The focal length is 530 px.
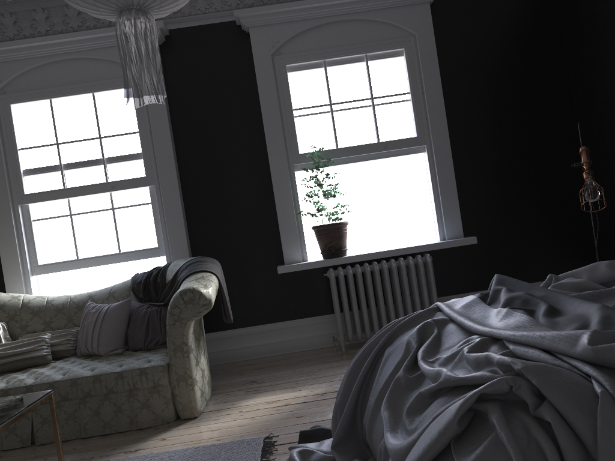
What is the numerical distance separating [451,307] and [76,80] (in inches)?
175

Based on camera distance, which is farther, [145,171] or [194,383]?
[145,171]

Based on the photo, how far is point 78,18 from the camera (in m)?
5.37

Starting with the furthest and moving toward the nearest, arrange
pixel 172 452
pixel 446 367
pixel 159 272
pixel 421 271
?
1. pixel 421 271
2. pixel 159 272
3. pixel 172 452
4. pixel 446 367

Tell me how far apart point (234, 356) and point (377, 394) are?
3243mm

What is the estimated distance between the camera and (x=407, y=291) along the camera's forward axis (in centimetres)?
515

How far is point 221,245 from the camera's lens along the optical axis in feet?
18.0

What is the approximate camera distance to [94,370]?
391 centimetres

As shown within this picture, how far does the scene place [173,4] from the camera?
7.62 feet

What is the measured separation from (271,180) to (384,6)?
6.79ft

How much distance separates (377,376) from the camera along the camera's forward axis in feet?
8.63

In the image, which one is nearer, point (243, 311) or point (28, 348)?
point (28, 348)

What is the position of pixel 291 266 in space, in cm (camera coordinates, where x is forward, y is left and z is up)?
(521, 16, -25)

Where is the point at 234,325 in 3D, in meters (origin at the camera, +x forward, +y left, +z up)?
(5.49, 0.75, -0.87)

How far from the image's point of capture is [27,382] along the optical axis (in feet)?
12.7

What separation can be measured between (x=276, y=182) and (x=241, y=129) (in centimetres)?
68

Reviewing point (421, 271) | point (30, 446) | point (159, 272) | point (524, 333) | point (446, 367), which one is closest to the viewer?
point (524, 333)

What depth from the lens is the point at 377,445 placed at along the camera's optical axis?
2372 mm

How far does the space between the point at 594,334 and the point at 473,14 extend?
481cm

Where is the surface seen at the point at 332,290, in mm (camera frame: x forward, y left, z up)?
(5153, -241, -475)

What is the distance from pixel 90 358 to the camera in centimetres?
441

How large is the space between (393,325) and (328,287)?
2.59 m

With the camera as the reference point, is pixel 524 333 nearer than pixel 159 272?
Yes
